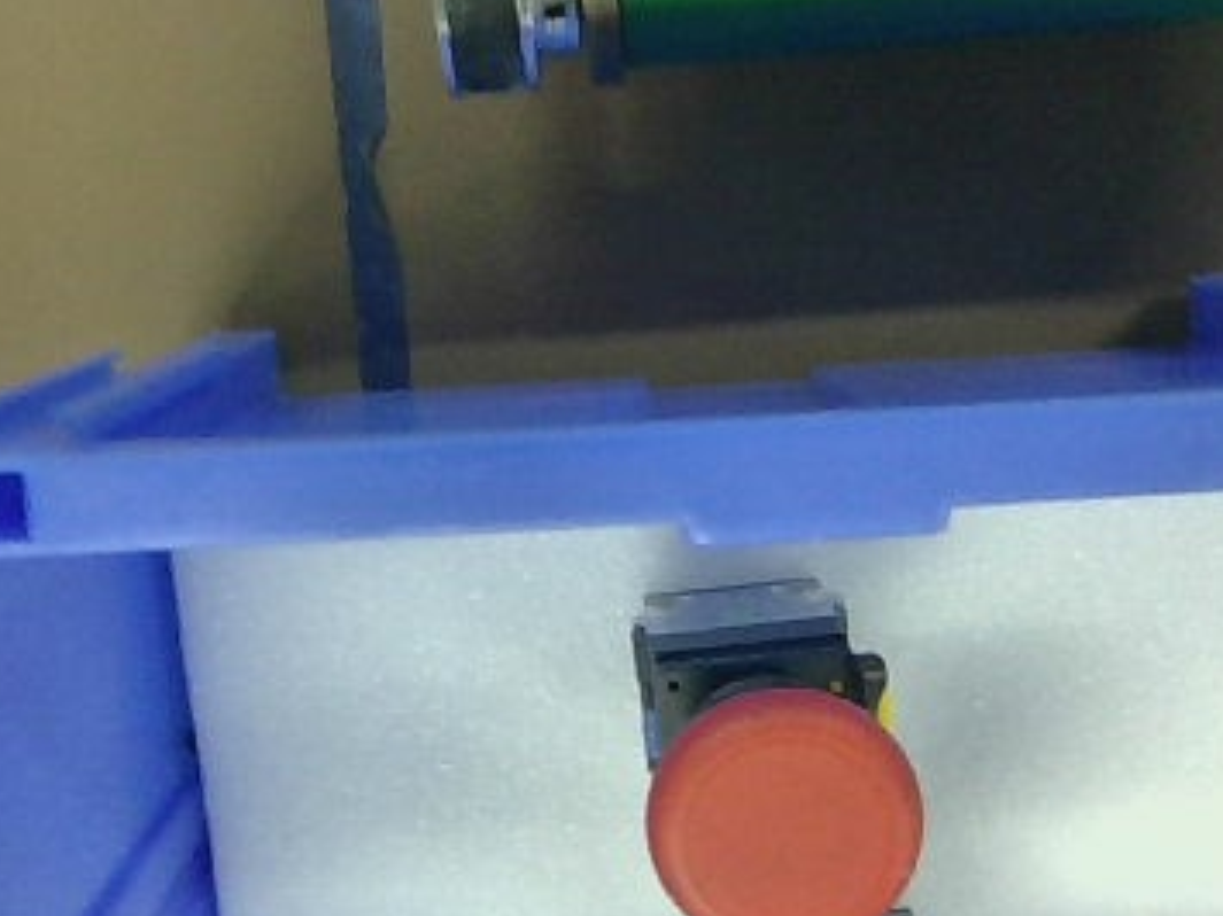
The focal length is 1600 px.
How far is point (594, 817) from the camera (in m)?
0.299
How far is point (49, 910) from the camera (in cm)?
24.2
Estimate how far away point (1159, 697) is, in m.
0.296
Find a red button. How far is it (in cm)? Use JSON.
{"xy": [783, 797], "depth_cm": 22.8}
